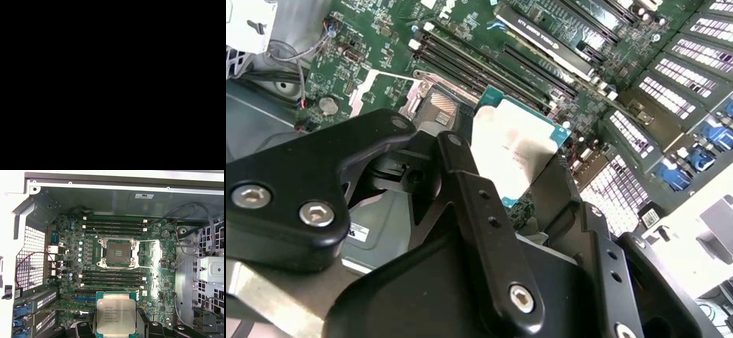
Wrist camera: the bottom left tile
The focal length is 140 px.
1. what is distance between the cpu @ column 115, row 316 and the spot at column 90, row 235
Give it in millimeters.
Roughly 233 mm
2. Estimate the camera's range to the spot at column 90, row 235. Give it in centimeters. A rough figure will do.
Roughly 34 cm
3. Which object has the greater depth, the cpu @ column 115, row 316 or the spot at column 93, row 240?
The spot at column 93, row 240
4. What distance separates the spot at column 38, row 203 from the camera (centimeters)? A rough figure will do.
Roughly 22 cm
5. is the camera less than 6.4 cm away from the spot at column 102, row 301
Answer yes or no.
No
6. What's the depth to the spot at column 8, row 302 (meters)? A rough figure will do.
Roughly 0.19 m
